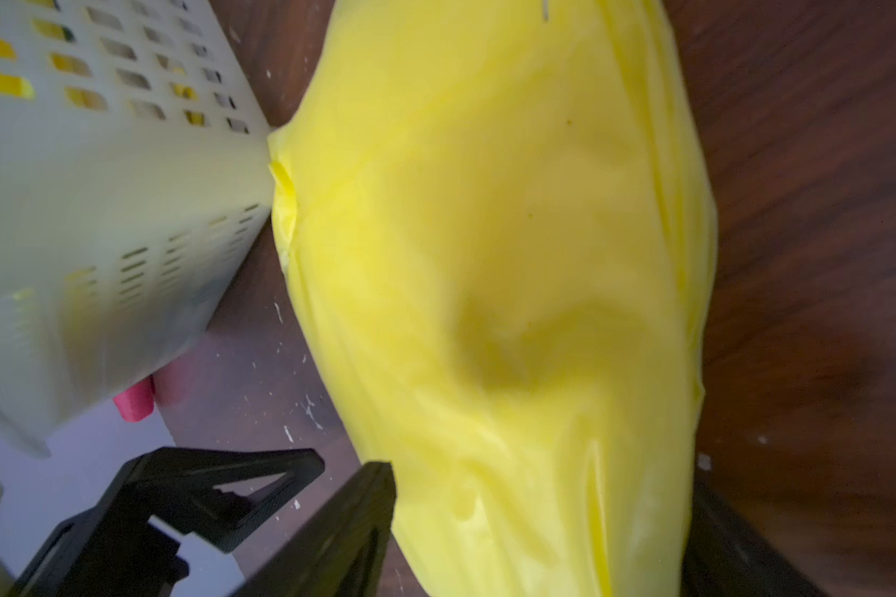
Operator: Which way is the white perforated basket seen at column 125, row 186 from the gripper, left or right? Answer in a sentence.
Robot: The white perforated basket lies to the gripper's left.
Operator: What is the projected distance from the fingertips to the white perforated basket along the approach direction? No need to be exact. Answer in a sentence.
Robot: The fingertips would come level with the white perforated basket after a forward move of 52 mm.
Operator: In the camera's picture, would you move the gripper up or down to point at the white perforated basket? Answer in a sentence.
Robot: To aim directly at the white perforated basket, the end effector must shift, in its own camera frame, up.
